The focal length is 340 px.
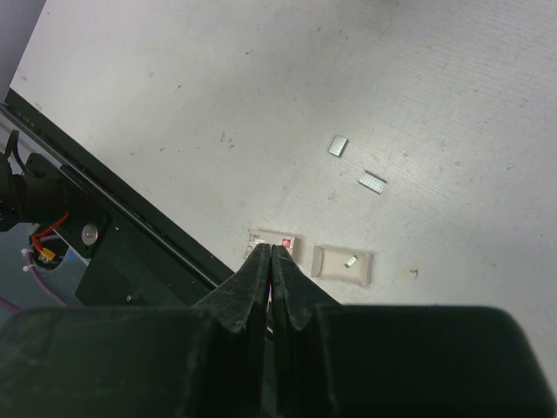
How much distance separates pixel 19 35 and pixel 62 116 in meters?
0.215

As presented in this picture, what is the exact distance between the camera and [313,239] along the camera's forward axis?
339 millimetres

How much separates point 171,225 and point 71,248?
169 millimetres

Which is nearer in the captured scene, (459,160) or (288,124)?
(459,160)

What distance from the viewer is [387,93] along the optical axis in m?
0.322

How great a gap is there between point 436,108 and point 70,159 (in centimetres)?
49.0

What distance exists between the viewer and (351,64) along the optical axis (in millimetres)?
339

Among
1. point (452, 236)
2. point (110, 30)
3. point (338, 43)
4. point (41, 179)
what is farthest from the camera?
point (110, 30)

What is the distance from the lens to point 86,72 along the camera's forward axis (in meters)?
0.499

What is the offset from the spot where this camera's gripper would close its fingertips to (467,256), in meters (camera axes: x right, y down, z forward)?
(0.163, 0.022, 0.135)

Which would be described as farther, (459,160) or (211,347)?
(459,160)

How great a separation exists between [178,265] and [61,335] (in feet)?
1.280

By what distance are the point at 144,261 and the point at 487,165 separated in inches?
15.04

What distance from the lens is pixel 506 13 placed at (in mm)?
288

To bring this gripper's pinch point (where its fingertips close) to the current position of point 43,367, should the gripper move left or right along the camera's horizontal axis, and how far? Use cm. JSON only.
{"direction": "left", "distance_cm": 1.8}

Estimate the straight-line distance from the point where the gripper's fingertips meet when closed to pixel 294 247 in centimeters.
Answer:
19.0

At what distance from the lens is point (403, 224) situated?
1.007 feet

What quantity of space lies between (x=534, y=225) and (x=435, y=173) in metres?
0.084

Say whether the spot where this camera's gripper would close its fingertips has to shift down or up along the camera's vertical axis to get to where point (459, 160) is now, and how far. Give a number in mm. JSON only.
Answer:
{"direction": "up", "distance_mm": 59}

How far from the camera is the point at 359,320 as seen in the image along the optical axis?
0.033 meters

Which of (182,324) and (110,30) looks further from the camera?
(110,30)

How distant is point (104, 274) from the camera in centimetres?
44.7

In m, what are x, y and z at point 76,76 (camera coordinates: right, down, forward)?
(-0.300, -0.197, 0.508)

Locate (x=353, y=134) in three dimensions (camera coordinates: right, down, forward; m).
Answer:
(0.075, -0.071, 0.332)

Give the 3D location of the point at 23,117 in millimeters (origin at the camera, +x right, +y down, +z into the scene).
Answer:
(-417, -148, 558)

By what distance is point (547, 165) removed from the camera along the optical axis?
26.7 cm

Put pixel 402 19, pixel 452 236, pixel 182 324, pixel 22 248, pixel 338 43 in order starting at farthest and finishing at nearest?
pixel 22 248, pixel 338 43, pixel 402 19, pixel 452 236, pixel 182 324
